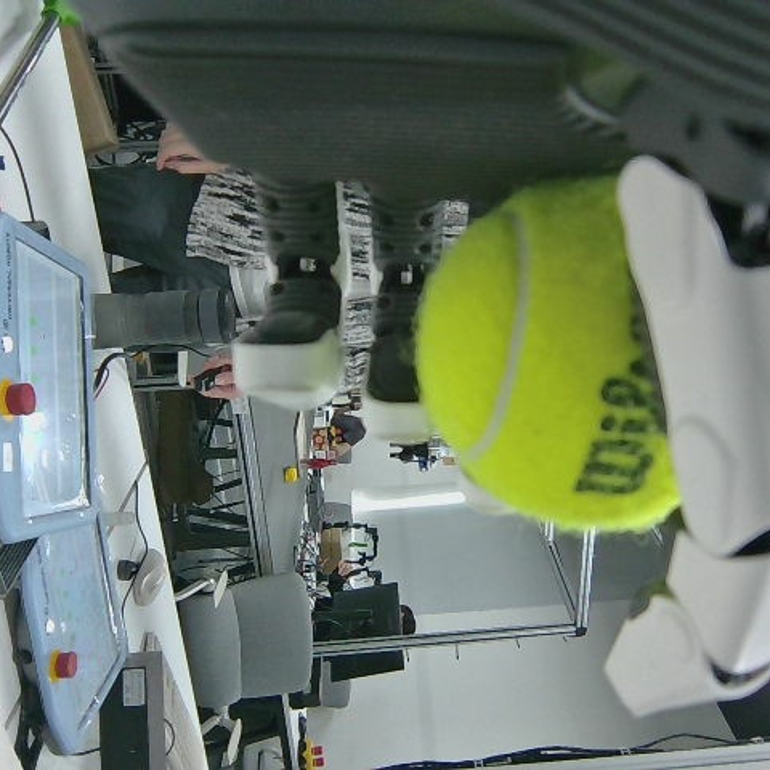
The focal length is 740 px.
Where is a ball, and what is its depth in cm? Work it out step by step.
Pixel: (539, 392)
Edges: (420, 391), (642, 346)
Size in pixels = sqrt((642 - 420)^2 + (391 - 346)^2) = 227 px
Real size ≈ 3.5 cm
Depth = focal length * real size / size in pixels = 740 * 3.5 / 227 = 11.4 cm
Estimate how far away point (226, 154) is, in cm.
10.2
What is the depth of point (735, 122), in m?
0.068
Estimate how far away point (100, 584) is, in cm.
100.3
